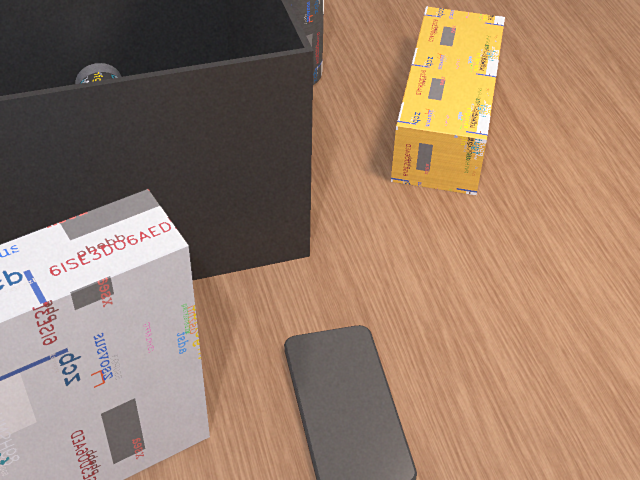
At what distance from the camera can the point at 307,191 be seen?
2.673 ft

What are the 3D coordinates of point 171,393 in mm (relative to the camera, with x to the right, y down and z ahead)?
(-102, 106, 679)

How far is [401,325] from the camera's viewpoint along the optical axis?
821mm

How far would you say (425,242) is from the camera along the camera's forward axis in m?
0.888

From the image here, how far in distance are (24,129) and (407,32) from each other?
0.547 m

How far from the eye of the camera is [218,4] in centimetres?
100.9

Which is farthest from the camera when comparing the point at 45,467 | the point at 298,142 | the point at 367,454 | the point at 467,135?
the point at 467,135

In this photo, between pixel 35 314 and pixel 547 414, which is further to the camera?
pixel 547 414

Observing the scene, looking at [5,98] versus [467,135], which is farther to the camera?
[467,135]

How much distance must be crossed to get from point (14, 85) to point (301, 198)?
0.373 meters

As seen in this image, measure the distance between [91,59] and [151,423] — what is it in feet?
1.524

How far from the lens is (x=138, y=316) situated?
608mm

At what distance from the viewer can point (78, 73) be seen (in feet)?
3.342

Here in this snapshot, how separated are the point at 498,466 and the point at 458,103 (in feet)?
1.142

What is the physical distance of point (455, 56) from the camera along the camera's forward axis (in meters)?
0.966

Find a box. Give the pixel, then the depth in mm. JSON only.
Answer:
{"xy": [448, 101], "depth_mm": 917}

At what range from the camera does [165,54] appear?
3.389ft

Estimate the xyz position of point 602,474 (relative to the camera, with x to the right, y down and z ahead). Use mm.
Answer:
(209, 173, 728)
